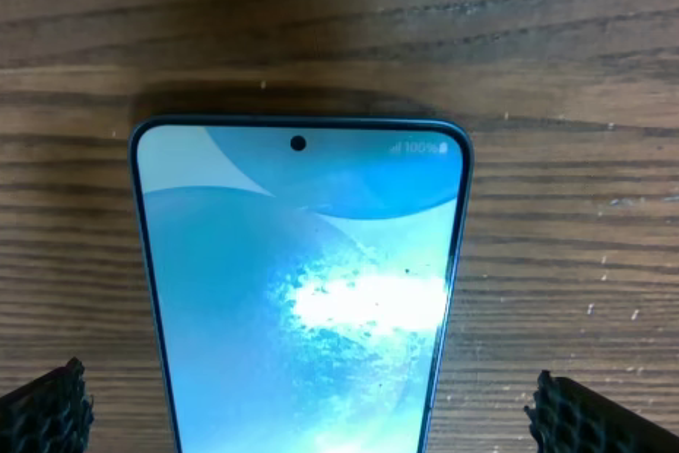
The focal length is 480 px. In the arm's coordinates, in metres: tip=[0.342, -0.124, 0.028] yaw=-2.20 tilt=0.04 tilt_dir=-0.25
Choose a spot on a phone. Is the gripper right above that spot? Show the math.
Phone: pixel (302, 209)
Where the gripper would land: (313, 317)
Error right in the picture ≈ -0.003 m
Error up in the picture ≈ 0.029 m
Picture right, in the arm's axes = (cos(yaw), sin(yaw)) = (cos(-2.20), sin(-2.20)) = (-0.589, -0.808)
Picture up, in the arm's axes = (-sin(yaw), cos(yaw)) = (0.808, -0.589)
Move = error right × picture right + error up × picture up = -0.003 × (-0.589, -0.808) + 0.029 × (0.808, -0.589) = (0.025, -0.015) m
Goal = tip + move = (0.342, -0.124) + (0.025, -0.015) = (0.367, -0.139) m
Distance to move = √(0.025² + (-0.015)²) = 0.029 m
Lined up (within 0.02 m)? 0.029 ≥ 0.02, so no
